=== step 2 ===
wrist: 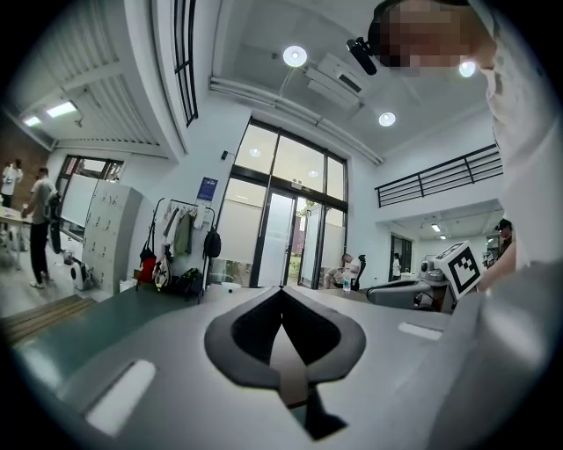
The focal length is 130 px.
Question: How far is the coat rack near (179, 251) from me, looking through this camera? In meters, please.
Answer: 1.60 m

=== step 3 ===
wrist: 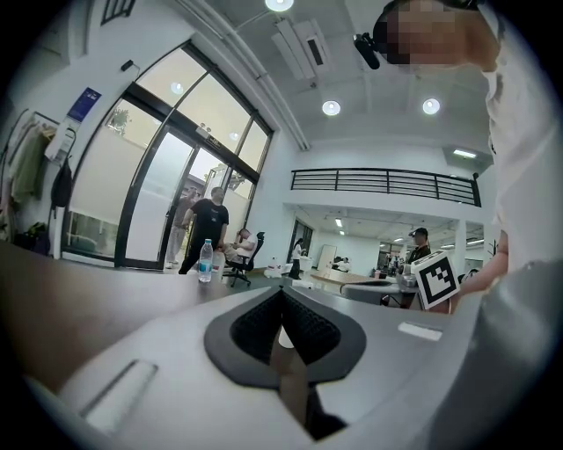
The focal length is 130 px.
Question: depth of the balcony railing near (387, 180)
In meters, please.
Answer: 3.06 m

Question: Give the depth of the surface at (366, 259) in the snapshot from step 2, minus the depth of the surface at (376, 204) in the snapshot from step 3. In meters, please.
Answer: 0.46 m

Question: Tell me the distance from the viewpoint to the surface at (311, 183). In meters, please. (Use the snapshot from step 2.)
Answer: 3.54 m

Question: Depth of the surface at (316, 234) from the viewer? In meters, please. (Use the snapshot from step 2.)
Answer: 3.47 m

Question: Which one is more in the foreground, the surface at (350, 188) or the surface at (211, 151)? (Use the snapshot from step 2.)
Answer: the surface at (211, 151)

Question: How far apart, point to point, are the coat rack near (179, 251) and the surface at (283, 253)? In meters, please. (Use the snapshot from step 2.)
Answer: 2.07 m

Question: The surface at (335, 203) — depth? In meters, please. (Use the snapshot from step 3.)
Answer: 3.61 m

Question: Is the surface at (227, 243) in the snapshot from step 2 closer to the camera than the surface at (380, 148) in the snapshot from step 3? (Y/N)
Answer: Y

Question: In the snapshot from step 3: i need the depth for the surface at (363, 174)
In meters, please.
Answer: 3.44 m

